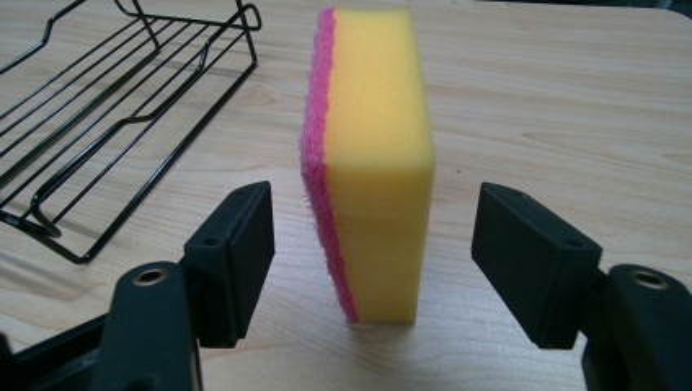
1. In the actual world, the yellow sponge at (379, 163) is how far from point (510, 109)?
about 20.0 centimetres
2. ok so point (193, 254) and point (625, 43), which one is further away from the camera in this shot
point (625, 43)
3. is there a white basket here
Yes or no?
no
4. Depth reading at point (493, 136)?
about 22.4 centimetres
